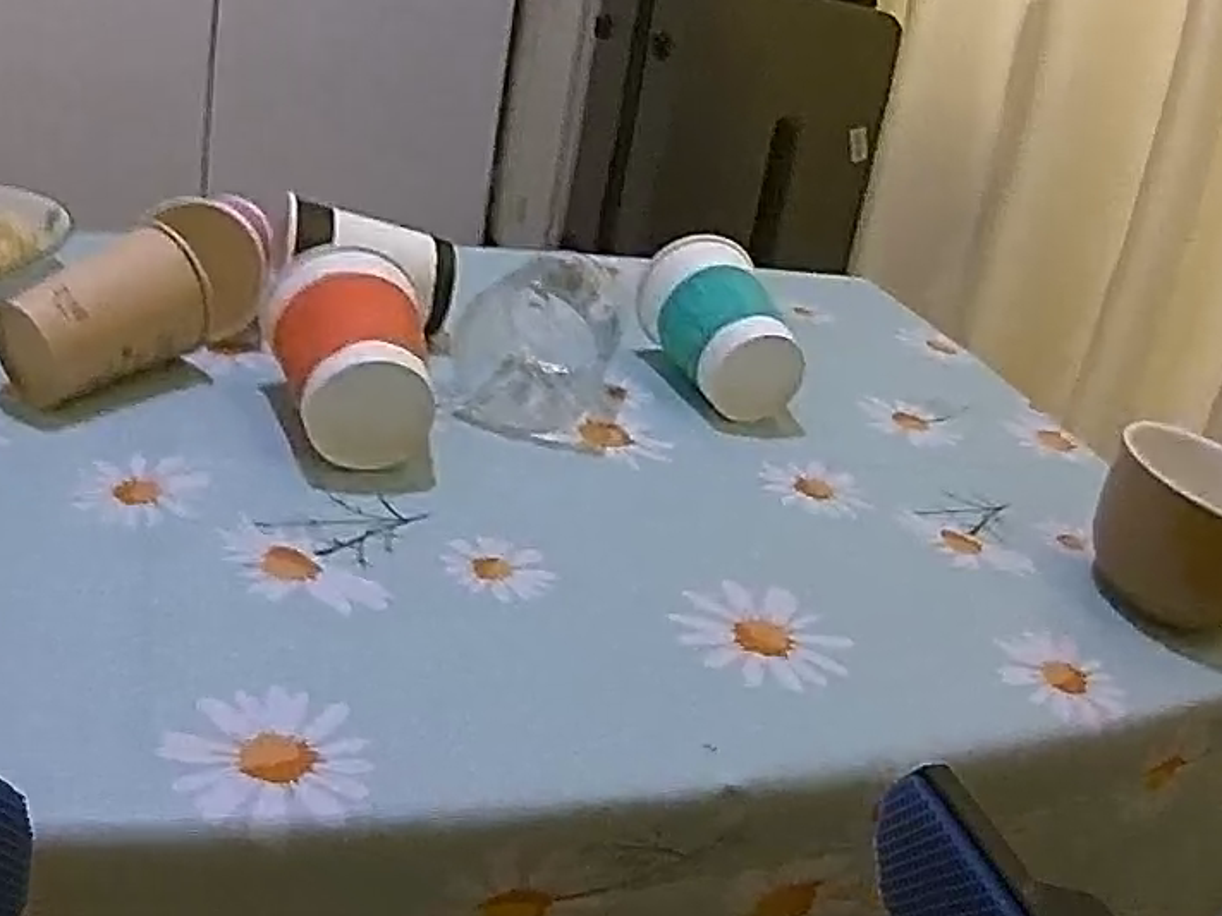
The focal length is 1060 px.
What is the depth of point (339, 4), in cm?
164.9
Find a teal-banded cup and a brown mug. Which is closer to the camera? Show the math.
Teal-banded cup: pixel (724, 327), depth ≈ 53.1 cm
Brown mug: pixel (1188, 525), depth ≈ 38.6 cm
Depths: 38.6 < 53.1
Closer to the camera: brown mug
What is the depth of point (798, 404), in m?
0.58
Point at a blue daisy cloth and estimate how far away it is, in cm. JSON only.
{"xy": [286, 645], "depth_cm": 34.5}
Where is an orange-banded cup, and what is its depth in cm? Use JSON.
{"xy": [354, 361], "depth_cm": 42.3}
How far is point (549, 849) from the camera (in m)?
0.30
